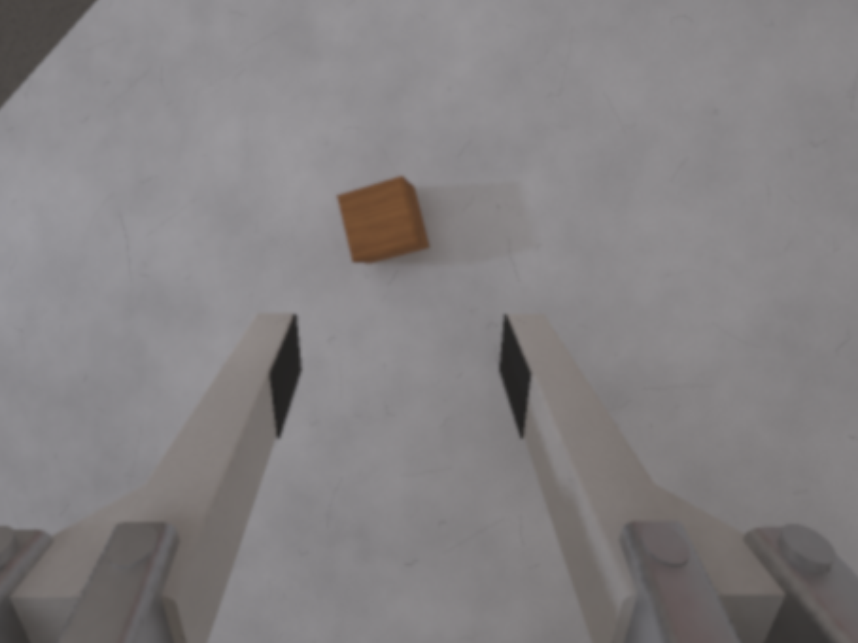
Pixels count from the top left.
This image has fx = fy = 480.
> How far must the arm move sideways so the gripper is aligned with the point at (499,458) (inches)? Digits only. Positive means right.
+1.7
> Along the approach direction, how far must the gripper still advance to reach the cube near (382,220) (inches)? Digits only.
3.9
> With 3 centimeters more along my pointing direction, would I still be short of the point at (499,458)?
Yes.
